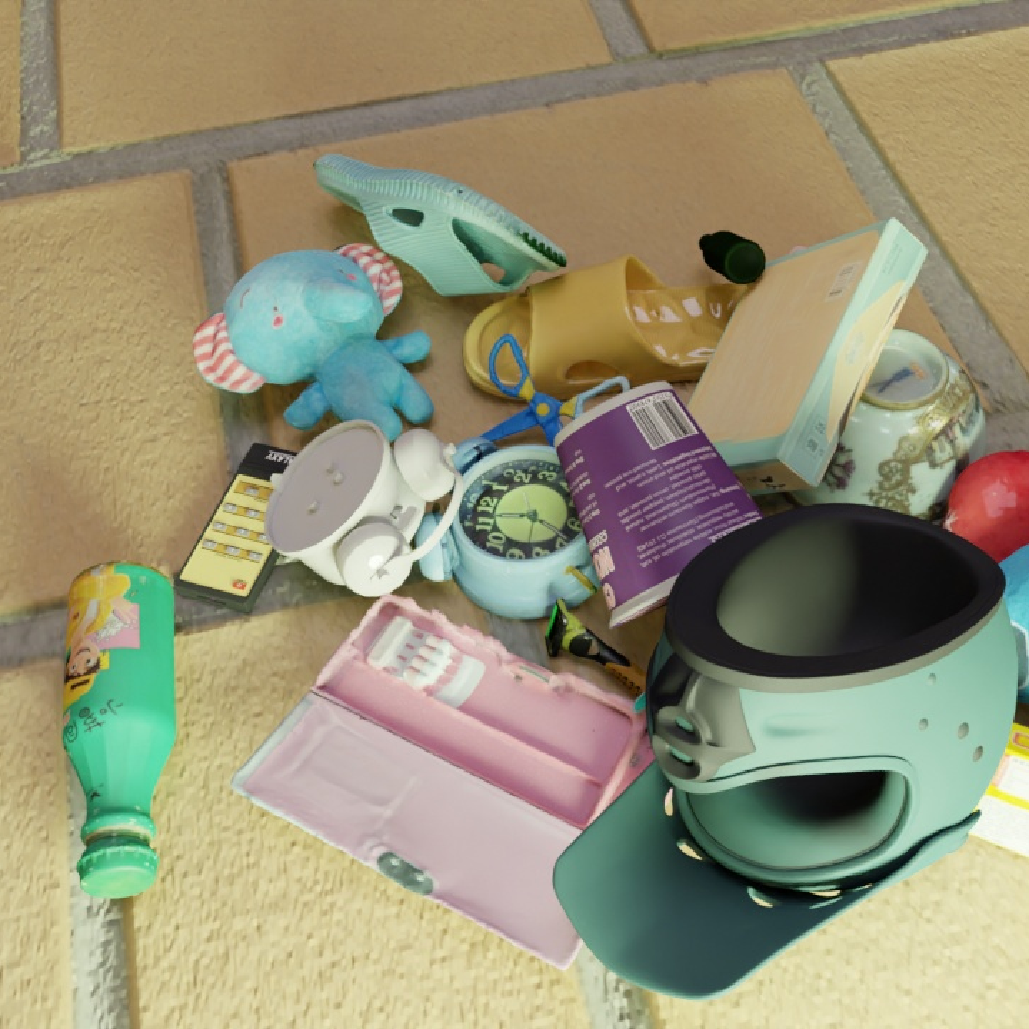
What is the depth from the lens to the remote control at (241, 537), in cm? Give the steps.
Opposite edges: (292, 452), (209, 601)
Physical size parallel to the image plane ≈ 12.2 cm
Apparent size = √((292 - 209)² + (601 - 452)²) = 171 px
Focal length ≈ 1310 px
Depth = focal length × physical size / apparent size = 1310 × 12.2 / 171 = 93.5 cm
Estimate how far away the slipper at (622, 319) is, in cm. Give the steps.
Opposite edges: (463, 344), (738, 303)
Physical size parallel to the image plane ≈ 21.2 cm
Apparent size = √((738 - 463)² + (344 - 303)²) = 278 px
Depth = focal length × physical size / apparent size = 1310 × 21.2 / 278 = 99.9 cm
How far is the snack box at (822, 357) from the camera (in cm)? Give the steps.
Opposite edges: (887, 220), (755, 495)
Physical size parallel to the image plane ≈ 20.8 cm
Apparent size = √((887 - 755)² + (495 - 220)²) = 305 px
Depth = focal length × physical size / apparent size = 1310 × 20.8 / 305 = 89.3 cm
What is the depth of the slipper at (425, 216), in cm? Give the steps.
Opposite edges: (326, 154), (524, 286)
Physical size parallel to the image plane ≈ 18.8 cm
Apparent size = √((524 - 326)² + (286 - 154)²) = 238 px
Depth = focal length × physical size / apparent size = 1310 × 18.8 / 238 = 103.5 cm
